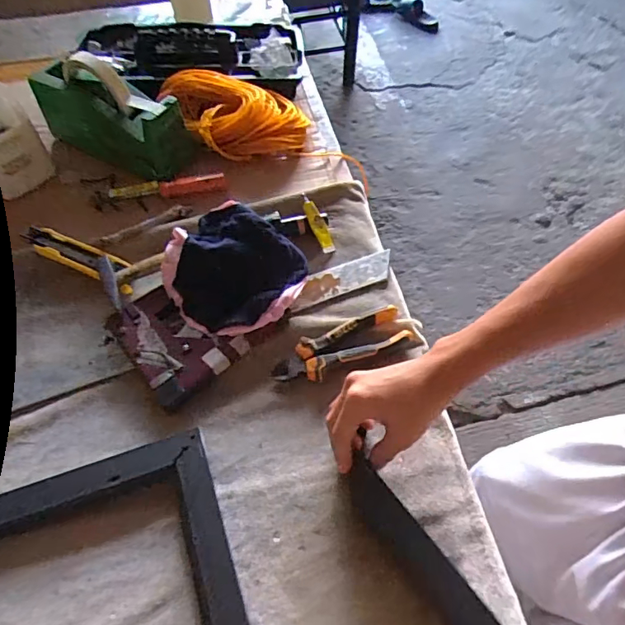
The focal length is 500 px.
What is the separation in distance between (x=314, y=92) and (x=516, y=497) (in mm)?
651

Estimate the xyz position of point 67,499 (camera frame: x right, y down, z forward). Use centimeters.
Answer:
(-21.7, 16.5, 44.2)

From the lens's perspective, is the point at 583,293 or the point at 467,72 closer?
the point at 583,293

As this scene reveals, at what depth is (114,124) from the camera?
0.641 metres

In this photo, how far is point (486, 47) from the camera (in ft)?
7.849

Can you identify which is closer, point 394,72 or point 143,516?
point 143,516

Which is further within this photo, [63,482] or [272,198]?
[272,198]

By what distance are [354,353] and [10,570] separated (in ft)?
1.185

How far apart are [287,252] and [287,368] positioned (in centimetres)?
13.2

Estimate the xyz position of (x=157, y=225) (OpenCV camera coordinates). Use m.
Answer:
(-0.190, -0.106, 0.610)

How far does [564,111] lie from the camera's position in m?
2.142

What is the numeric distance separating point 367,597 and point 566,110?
2.305 metres

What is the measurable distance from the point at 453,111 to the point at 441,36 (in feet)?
1.987

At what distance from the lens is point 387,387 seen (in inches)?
16.72

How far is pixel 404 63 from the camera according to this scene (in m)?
2.238

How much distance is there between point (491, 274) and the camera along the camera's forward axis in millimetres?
1660

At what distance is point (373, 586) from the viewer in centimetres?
42.3

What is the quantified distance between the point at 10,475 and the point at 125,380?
0.427 ft

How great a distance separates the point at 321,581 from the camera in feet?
1.393

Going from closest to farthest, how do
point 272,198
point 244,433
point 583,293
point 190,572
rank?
1. point 583,293
2. point 190,572
3. point 244,433
4. point 272,198

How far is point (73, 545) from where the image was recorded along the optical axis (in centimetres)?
43.2

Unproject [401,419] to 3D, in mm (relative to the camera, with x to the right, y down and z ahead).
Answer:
(76, 92, 429)

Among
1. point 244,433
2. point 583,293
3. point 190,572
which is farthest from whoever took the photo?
point 244,433
